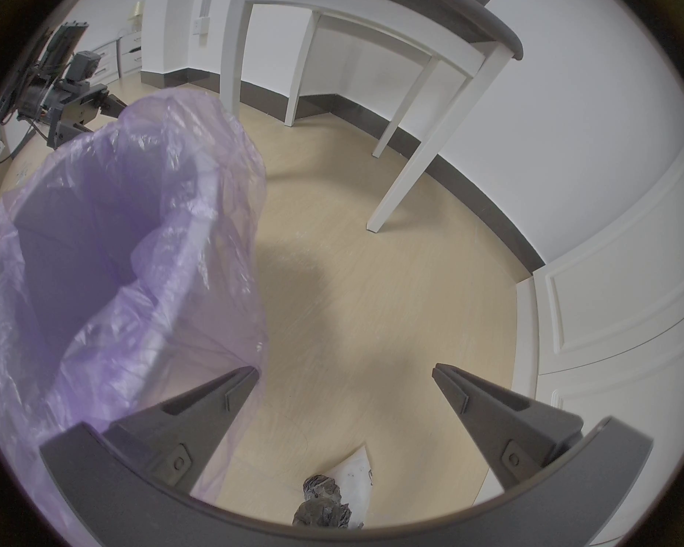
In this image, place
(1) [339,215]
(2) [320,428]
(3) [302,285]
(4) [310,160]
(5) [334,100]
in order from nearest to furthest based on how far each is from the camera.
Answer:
(2) [320,428] < (3) [302,285] < (1) [339,215] < (4) [310,160] < (5) [334,100]

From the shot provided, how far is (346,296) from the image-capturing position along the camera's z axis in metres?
0.35

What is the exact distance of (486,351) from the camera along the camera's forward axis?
400 mm

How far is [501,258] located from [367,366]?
72.5 centimetres

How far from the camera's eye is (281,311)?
29.6 centimetres

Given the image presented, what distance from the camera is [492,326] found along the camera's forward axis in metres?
0.45

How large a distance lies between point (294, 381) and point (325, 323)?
103mm

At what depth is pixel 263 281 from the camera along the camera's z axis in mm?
307

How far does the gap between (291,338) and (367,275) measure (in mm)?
188

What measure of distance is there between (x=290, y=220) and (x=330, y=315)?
0.682ft

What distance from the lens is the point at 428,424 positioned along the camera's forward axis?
0.28 m

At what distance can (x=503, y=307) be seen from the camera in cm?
50.4

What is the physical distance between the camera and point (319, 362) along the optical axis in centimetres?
28.0

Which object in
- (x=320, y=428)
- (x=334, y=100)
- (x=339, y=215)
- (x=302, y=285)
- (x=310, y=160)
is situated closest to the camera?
(x=320, y=428)

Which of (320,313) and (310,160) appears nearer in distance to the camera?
(320,313)

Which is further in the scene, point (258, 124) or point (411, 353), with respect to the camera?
point (258, 124)

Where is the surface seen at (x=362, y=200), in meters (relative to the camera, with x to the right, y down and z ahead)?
(0.053, -0.189, 0.477)

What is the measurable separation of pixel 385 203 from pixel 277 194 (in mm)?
237

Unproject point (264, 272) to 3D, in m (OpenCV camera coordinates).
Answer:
(-0.134, -0.002, 0.314)

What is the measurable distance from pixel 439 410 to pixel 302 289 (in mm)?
353

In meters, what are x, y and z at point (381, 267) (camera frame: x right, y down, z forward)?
(0.085, -0.014, 0.401)

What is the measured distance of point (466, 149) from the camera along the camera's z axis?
21.97 inches

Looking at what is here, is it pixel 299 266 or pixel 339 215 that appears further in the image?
pixel 339 215
